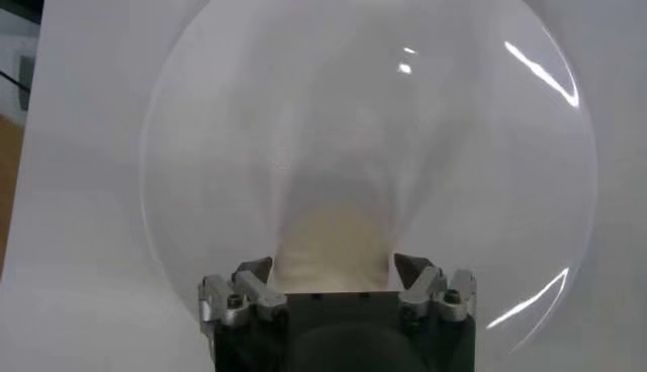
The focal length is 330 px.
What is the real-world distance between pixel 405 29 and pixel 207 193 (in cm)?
19.1

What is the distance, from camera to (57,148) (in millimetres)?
251

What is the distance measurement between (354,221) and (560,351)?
18.7cm

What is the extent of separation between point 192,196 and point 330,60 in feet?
0.469

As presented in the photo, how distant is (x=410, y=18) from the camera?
0.813ft

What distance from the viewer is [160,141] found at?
0.232 meters

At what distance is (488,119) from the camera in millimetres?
253

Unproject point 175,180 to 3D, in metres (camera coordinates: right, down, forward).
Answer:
(-0.107, -0.008, 0.237)

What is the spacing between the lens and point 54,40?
10.02 inches

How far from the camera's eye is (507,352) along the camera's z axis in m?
0.245

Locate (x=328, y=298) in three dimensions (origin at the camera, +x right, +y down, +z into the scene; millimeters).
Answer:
(1, 50, 157)

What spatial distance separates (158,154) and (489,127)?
24.4cm

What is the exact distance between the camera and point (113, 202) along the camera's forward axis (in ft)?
0.821

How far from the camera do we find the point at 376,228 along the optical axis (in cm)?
25.3

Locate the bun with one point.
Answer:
(334, 248)
